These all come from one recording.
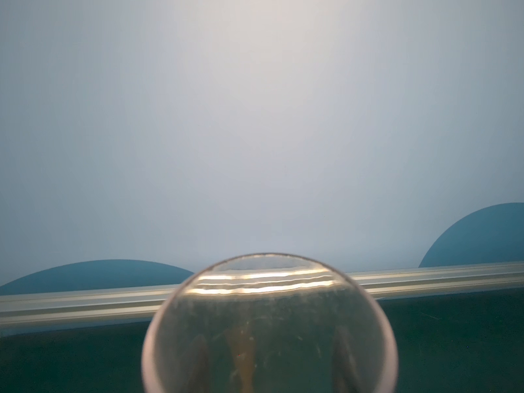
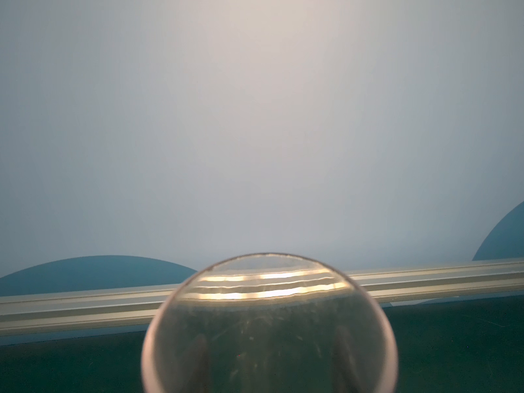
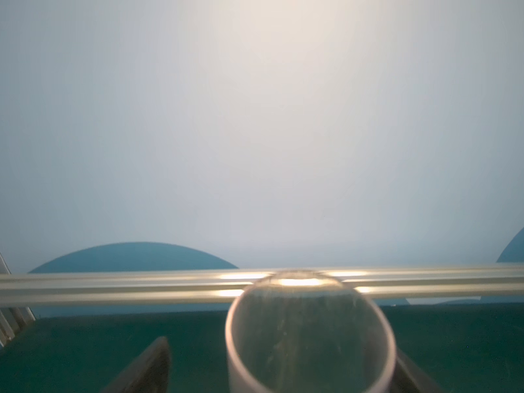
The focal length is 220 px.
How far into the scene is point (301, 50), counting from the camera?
Estimated at 9.4 inches.
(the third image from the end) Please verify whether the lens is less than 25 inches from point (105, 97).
yes
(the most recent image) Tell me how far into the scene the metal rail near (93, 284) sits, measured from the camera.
Depth: 11.4 inches.
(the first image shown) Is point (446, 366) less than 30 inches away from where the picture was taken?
yes
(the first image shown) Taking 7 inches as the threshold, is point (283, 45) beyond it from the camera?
yes
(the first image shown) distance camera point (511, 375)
Close to 11.3 inches.
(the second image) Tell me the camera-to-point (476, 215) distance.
Roughly 11.6 inches from the viewpoint.
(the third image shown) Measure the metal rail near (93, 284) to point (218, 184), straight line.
approx 8.3 inches
